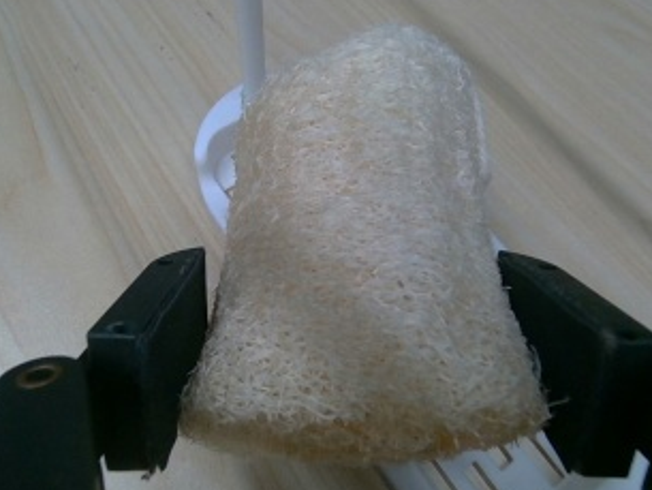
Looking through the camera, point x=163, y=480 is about 0.122 m away.
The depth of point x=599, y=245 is 0.165 m.
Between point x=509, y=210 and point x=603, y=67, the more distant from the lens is point x=603, y=67.
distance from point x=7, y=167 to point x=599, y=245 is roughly 0.209 m
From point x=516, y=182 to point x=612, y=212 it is 0.035 m.
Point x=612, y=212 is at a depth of 0.172 m.
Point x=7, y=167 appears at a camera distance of 0.157 m.
